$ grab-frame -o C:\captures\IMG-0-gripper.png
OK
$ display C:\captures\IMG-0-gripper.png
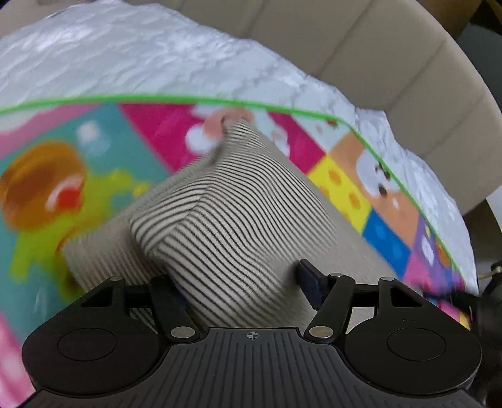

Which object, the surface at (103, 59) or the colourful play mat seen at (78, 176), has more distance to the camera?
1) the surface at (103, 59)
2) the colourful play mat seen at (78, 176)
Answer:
1) the surface at (103, 59)
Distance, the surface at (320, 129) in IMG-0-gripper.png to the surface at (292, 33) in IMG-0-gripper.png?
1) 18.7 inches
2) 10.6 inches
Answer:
2) 10.6 inches
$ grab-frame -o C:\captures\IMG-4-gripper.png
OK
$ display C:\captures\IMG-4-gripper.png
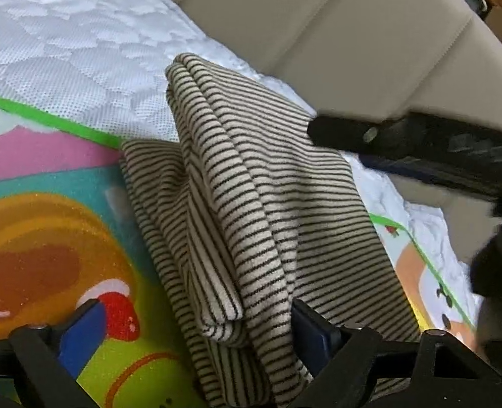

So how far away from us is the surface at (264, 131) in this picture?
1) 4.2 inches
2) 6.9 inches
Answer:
2) 6.9 inches
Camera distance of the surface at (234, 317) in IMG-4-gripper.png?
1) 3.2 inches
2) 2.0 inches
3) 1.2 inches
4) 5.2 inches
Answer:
4) 5.2 inches
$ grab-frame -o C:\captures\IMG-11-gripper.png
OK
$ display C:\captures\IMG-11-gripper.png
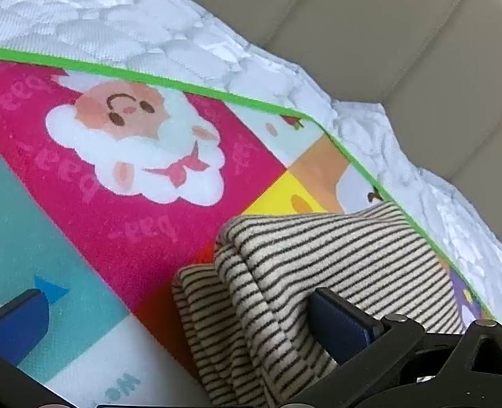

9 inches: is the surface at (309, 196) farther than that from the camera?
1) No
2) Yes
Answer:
2) Yes
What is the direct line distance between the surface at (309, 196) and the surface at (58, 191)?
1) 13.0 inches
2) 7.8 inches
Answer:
2) 7.8 inches
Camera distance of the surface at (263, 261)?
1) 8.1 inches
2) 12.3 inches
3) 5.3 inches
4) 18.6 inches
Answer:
3) 5.3 inches
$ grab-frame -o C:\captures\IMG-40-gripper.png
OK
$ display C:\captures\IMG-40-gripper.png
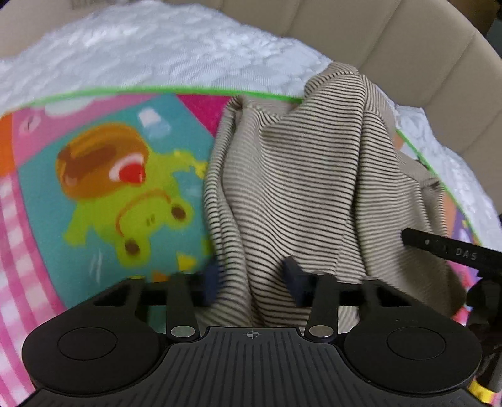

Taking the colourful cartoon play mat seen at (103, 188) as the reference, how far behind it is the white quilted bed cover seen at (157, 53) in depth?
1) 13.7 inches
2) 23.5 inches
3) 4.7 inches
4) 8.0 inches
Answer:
3) 4.7 inches
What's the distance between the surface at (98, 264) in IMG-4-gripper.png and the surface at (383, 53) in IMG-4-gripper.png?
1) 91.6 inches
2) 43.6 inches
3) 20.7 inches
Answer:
3) 20.7 inches
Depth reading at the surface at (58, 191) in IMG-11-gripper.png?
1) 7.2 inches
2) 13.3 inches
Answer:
1) 7.2 inches
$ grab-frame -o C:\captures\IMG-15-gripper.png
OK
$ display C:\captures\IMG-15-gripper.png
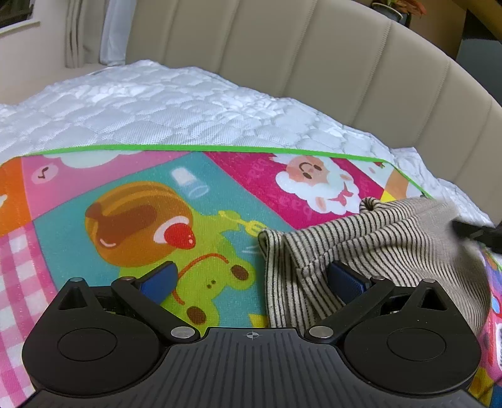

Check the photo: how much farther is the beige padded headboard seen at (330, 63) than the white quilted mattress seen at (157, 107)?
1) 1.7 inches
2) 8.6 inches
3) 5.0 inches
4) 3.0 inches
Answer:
3) 5.0 inches
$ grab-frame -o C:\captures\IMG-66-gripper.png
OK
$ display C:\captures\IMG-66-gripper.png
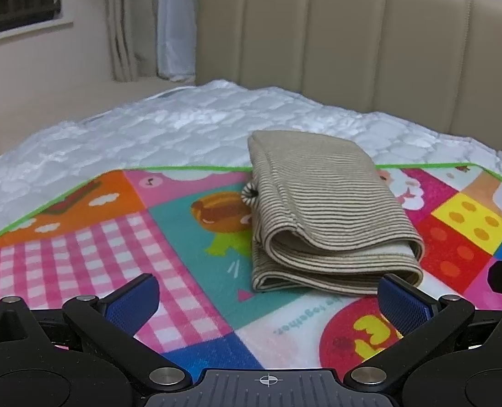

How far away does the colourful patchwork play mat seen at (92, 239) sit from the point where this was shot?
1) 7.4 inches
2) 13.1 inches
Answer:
2) 13.1 inches
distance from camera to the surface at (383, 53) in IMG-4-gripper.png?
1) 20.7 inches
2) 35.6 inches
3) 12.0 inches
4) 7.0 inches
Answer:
1) 20.7 inches
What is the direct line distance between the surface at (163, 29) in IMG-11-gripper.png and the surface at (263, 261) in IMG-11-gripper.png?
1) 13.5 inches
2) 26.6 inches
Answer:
1) 13.5 inches
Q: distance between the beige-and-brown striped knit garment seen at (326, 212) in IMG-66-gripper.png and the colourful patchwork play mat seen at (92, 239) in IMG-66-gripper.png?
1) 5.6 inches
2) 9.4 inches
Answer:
2) 9.4 inches
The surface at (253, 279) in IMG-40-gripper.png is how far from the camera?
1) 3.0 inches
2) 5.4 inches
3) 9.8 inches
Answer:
2) 5.4 inches
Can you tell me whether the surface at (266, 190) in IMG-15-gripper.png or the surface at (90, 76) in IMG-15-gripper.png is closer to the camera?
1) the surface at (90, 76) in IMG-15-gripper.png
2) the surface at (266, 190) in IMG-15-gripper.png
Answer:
2) the surface at (266, 190) in IMG-15-gripper.png
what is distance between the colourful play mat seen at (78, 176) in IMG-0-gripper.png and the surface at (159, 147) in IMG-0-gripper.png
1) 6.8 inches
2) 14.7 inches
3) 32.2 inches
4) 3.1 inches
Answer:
4) 3.1 inches
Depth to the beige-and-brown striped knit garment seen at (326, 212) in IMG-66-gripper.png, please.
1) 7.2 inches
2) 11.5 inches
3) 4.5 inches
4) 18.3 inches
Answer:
2) 11.5 inches
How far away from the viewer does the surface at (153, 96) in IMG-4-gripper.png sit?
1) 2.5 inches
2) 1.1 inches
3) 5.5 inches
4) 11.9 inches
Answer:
4) 11.9 inches
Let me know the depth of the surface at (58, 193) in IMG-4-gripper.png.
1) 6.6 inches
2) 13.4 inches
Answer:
1) 6.6 inches
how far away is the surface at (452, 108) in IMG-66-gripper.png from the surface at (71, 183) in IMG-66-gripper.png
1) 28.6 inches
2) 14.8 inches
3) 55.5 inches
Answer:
1) 28.6 inches
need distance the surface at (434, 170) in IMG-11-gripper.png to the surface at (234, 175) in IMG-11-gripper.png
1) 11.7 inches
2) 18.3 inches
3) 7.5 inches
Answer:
2) 18.3 inches
